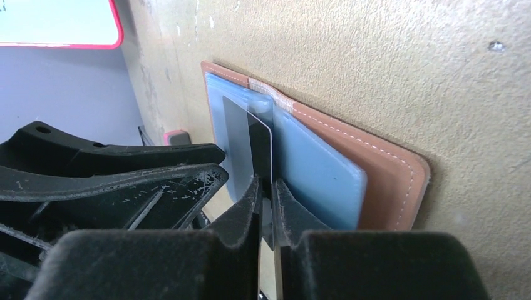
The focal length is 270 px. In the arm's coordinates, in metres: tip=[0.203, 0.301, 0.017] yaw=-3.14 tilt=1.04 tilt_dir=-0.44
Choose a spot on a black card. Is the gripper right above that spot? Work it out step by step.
Black card: at (263, 147)
Going straight down, the gripper lands at: (282, 176)
Gap right in the picture ~ -0.001 m
Gap up in the picture ~ 0.022 m
Picture right, in the arm's axes = (cos(yaw), sin(yaw)) = (cos(-3.14), sin(-3.14)) = (-1.000, -0.002)
Picture up, in the arm's axes = (-sin(yaw), cos(yaw)) = (0.002, -1.000)
Move = gap right * picture right + gap up * picture up = -0.001 * (-1.000, -0.002) + 0.022 * (0.002, -1.000) = (0.001, -0.022) m
New position = tip + move = (0.203, 0.301) + (0.001, -0.022) = (0.204, 0.279) m
Length of the move = sqrt(0.001**2 + (-0.022)**2) = 0.022 m
Lined up (within 0.02 m)? 0.022 >= 0.02, so no
